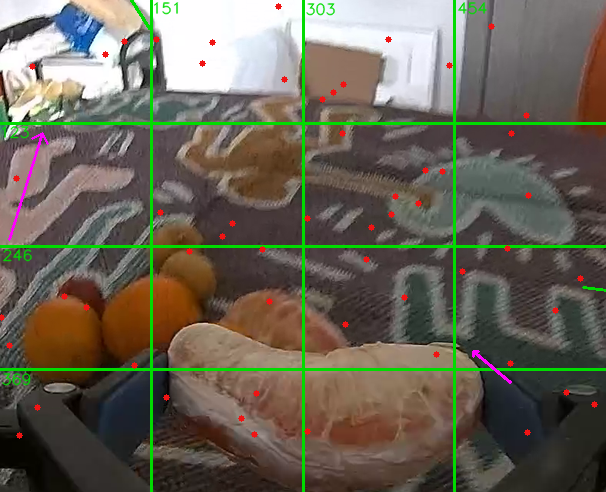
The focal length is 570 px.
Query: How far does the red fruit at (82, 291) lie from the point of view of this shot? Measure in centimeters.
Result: 25.9 centimeters
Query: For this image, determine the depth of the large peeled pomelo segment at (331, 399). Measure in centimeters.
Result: 11.7 centimeters
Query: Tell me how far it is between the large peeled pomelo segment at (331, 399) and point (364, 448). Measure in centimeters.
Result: 1.3 centimeters
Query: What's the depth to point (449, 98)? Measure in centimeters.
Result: 166.3 centimeters
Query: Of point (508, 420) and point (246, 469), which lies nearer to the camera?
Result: Point (508, 420)
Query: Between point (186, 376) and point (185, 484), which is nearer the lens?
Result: Point (186, 376)
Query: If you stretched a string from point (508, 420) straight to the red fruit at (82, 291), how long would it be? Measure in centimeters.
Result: 21.0 centimeters
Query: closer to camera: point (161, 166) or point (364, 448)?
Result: Point (364, 448)
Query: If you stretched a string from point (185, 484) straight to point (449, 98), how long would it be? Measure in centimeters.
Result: 163.6 centimeters
